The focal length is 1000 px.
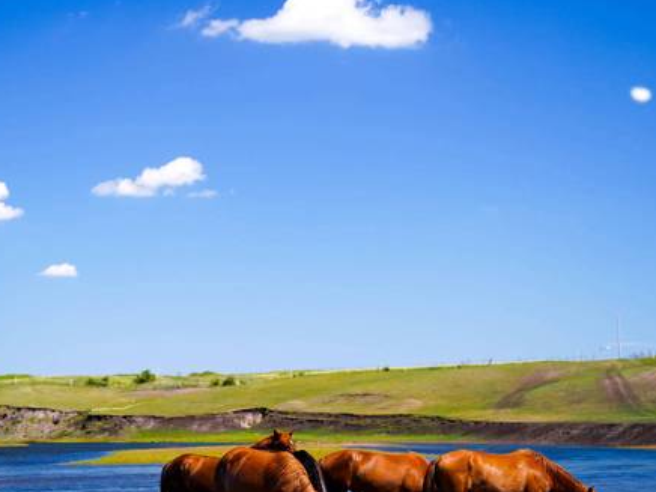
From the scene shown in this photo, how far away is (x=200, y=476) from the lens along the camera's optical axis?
78.9 feet

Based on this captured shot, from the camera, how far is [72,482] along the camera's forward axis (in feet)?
175

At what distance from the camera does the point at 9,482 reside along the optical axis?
54103mm

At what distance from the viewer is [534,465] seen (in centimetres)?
2372

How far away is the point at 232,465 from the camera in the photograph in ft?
65.5

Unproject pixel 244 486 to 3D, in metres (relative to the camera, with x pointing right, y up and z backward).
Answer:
(-1.64, -4.72, -19.37)

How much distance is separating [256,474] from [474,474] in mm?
6052

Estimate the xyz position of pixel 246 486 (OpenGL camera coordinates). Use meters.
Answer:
(-1.61, -4.71, -19.34)

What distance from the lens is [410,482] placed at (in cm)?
2370

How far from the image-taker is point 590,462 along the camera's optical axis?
71248 millimetres

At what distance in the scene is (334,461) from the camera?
24079 millimetres

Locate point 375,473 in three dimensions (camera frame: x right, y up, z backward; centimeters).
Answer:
(112, -542, -2377)

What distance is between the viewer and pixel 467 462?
22.9m
